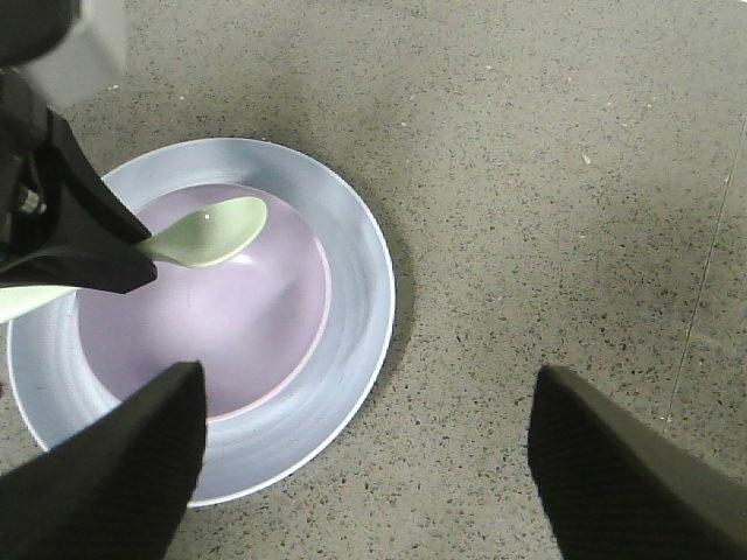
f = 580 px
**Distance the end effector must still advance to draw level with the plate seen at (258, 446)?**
15.4 cm.

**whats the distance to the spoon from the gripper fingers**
17.4 cm.

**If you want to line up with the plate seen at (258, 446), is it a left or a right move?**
Left.

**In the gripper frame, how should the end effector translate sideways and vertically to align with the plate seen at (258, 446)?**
Left 6.2 cm, down 13.5 cm.

